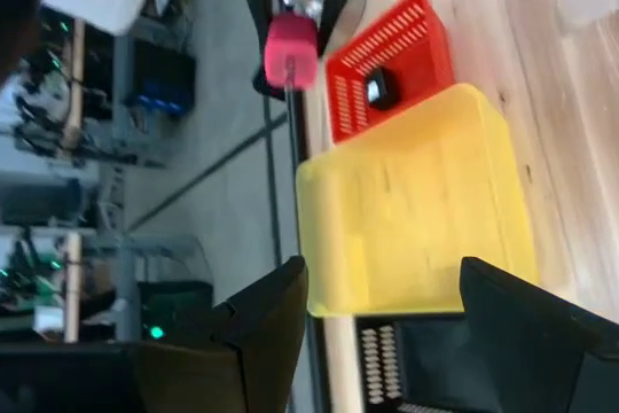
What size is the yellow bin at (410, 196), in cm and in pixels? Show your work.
Real span: about 20.6 cm
Opposite edges: (389, 119), (428, 312)
Span in pixels = sqrt((428 - 389)^2 + (312 - 119)^2) = 197 px
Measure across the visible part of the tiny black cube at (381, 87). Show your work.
Real span: about 3.7 cm
Opposite edges: (365, 90), (397, 86)
Span in pixels = sqrt((397 - 365)^2 + (90 - 86)^2) = 32 px
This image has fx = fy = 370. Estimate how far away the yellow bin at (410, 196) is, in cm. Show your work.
Depth = focal length * real span / span in pixels = 370 * 20.6 / 197 = 38.7 cm
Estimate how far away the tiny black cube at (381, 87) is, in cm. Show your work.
Depth = focal length * real span / span in pixels = 370 * 3.7 / 32 = 42.8 cm
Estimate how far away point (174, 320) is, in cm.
245.9
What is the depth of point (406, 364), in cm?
40.8
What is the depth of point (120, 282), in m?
2.509
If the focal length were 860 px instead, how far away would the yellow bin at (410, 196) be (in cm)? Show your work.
Depth = focal length * real span / span in pixels = 860 * 20.6 / 197 = 89.9 cm
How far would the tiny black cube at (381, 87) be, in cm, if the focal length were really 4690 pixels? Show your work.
Depth = focal length * real span / span in pixels = 4690 * 3.7 / 32 = 542.3 cm
